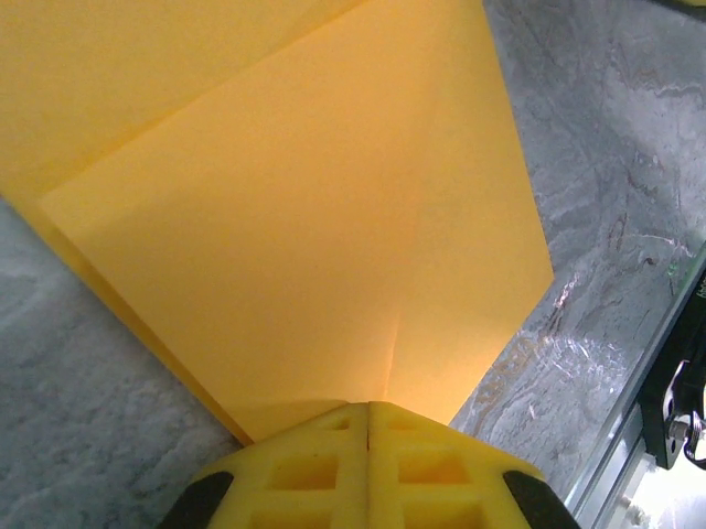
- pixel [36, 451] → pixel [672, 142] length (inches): 9
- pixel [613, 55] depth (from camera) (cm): 14
